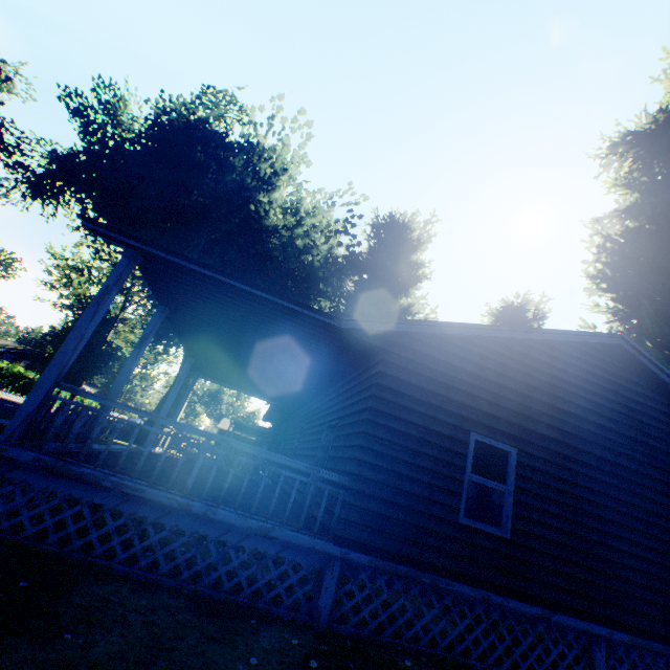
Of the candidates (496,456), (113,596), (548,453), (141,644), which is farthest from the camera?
(496,456)

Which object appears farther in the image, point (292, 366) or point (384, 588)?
point (292, 366)

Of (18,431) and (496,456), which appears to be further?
(496,456)

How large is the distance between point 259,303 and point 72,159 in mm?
29359

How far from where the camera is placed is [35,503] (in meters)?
5.91

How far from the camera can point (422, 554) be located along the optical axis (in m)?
5.54

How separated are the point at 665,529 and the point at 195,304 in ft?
35.9

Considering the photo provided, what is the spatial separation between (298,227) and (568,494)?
18.5 m

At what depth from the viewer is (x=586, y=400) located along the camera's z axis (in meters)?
7.44

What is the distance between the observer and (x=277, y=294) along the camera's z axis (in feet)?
18.7

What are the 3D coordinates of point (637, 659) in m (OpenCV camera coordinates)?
(5.41, 5.80, 6.00)

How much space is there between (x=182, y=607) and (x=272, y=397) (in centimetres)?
1106

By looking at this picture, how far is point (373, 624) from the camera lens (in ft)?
16.8

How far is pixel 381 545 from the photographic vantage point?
213 inches

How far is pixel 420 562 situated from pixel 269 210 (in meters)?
25.8

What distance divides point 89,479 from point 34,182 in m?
30.9

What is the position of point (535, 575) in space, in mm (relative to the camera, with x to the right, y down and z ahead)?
(3535, 4236, 5906)

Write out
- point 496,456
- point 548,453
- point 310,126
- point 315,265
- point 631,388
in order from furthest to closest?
point 310,126 → point 315,265 → point 496,456 → point 631,388 → point 548,453

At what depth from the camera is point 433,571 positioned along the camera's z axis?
18.0ft

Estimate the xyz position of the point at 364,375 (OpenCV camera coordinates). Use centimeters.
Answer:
(64, 87, 722)

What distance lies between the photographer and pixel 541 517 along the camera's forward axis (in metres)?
6.28

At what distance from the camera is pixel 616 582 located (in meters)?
6.25
